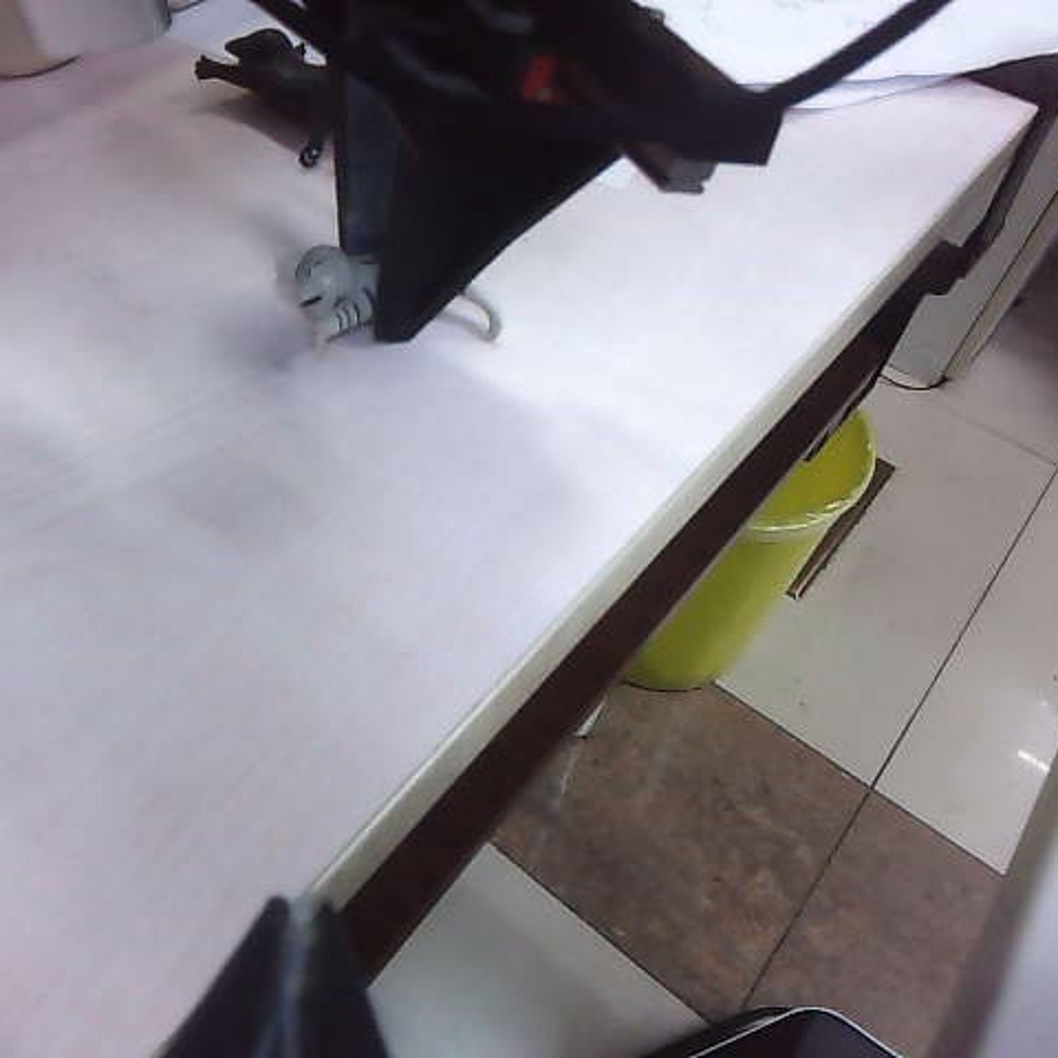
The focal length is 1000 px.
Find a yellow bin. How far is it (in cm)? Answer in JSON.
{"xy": [770, 554], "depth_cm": 84.6}
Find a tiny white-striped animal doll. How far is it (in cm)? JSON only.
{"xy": [329, 278], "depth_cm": 24.7}
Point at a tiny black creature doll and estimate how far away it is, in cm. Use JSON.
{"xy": [256, 67], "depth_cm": 31.6}
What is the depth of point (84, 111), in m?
0.317
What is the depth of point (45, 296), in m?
0.260
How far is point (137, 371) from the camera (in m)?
0.244
